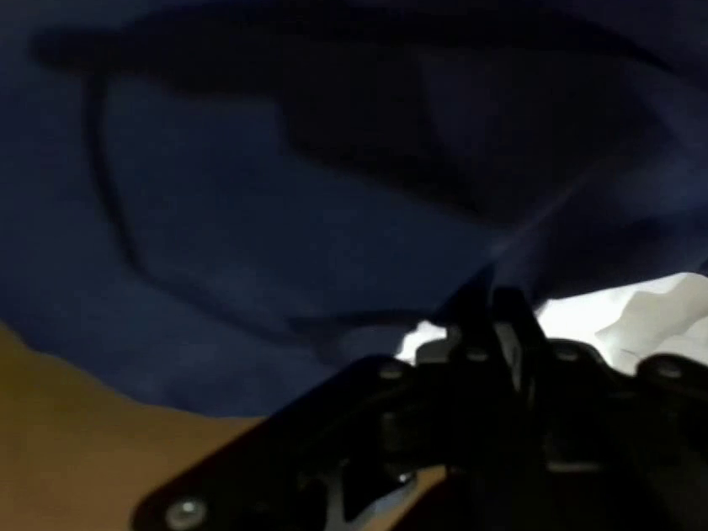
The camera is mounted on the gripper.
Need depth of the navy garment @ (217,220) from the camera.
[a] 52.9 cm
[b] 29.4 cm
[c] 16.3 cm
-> c
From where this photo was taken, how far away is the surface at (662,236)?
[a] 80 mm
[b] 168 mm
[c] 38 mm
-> b
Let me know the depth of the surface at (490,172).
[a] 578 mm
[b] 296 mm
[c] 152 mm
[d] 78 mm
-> c
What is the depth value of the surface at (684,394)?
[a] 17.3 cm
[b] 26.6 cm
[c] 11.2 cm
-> c
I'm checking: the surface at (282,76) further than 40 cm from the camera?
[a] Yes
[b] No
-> b
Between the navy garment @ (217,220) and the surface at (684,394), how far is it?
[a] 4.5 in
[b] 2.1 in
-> a
